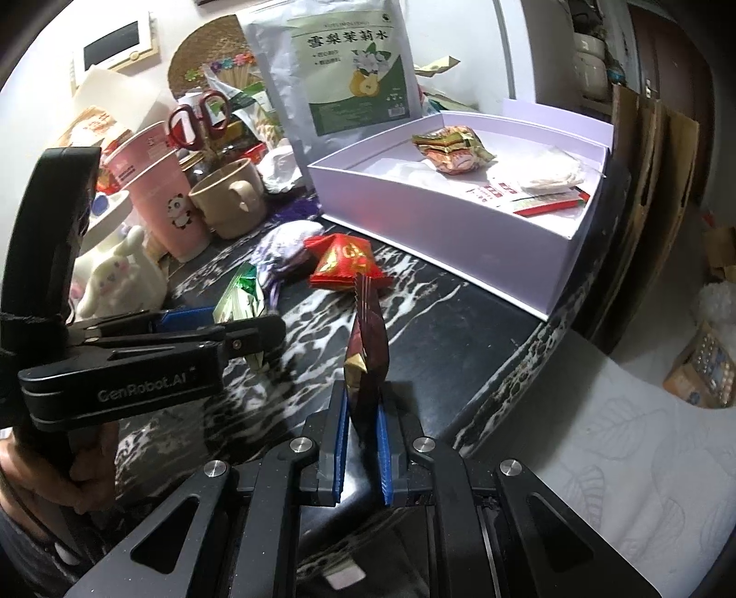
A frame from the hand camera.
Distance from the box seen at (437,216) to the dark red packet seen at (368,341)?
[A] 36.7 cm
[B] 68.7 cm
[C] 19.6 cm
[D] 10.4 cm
D
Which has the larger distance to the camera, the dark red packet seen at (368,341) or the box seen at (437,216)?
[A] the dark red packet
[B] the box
B
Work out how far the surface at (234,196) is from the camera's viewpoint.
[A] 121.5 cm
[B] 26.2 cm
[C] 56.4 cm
B
